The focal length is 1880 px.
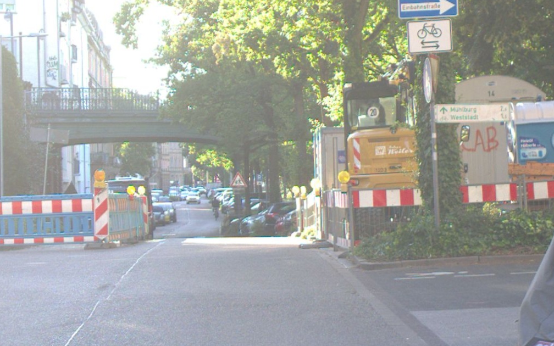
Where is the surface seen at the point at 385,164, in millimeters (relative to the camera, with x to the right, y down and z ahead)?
(1804, -140, 31388)

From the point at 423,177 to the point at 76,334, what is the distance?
15107mm

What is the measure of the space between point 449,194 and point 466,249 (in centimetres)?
111

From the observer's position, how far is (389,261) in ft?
82.0

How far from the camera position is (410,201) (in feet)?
91.4

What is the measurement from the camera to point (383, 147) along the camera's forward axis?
31439 millimetres

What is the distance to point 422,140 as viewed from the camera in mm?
31195

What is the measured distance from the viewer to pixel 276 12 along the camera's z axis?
4624 centimetres

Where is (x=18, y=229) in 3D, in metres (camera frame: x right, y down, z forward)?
(-5.73, 1.25, 41.61)

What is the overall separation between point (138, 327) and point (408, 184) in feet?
47.1

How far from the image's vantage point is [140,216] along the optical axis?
4059 centimetres

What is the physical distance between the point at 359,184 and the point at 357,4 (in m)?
10.6

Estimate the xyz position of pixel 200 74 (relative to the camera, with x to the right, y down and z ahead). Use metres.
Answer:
(-3.18, -4.09, 78.54)

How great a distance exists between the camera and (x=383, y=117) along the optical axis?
31.8 meters

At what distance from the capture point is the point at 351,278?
935 inches

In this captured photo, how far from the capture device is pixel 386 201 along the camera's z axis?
2789 centimetres
